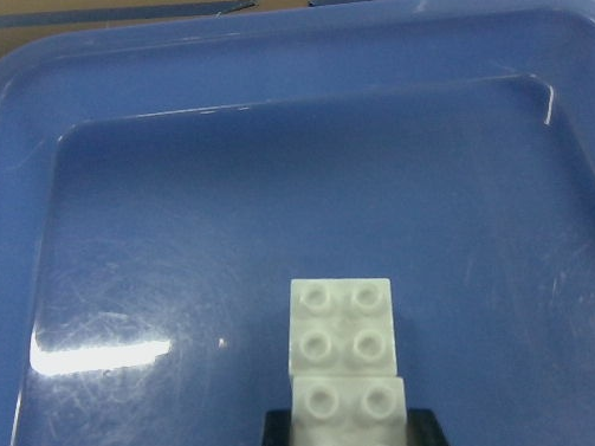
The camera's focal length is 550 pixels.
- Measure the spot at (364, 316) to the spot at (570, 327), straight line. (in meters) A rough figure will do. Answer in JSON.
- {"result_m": 0.07}
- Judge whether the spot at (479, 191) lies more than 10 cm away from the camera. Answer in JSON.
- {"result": true}
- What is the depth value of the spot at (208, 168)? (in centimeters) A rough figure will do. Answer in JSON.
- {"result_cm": 23}
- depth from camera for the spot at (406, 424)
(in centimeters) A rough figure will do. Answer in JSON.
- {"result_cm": 15}
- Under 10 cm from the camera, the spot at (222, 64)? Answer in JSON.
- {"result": false}
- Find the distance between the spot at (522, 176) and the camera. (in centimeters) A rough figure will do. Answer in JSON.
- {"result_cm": 22}
